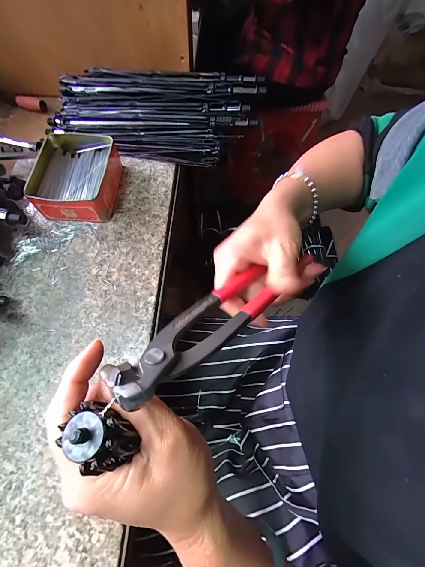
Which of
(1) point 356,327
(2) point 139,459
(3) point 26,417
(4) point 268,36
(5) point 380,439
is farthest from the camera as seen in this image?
(4) point 268,36

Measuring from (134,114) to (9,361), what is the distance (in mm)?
384

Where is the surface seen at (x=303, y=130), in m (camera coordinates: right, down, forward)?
(0.374, -0.624, 1.052)

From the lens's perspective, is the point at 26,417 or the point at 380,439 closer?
the point at 380,439

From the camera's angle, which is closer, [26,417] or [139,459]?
[139,459]

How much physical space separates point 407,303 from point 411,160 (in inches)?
5.43

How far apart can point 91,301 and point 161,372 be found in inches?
9.20

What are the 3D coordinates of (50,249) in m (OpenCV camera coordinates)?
(-0.222, -0.046, 0.352)

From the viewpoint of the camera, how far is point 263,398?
0.38m

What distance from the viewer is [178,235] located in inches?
38.46

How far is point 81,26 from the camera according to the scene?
0.43 meters

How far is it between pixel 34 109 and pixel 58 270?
0.36m

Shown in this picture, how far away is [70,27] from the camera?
43.5 cm

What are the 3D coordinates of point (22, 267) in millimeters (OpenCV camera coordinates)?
(-251, -21, 341)

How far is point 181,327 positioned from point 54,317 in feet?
0.77

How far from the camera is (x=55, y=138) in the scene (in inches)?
14.79

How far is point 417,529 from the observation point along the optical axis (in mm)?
150

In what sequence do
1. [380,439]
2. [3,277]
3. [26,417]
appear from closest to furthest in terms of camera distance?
[380,439], [26,417], [3,277]

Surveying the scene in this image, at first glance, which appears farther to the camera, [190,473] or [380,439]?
[380,439]

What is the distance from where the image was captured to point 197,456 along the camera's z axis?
5.62 inches

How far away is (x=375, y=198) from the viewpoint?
0.28 meters

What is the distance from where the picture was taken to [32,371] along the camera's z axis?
0.29 m

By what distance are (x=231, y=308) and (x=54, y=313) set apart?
0.24 meters
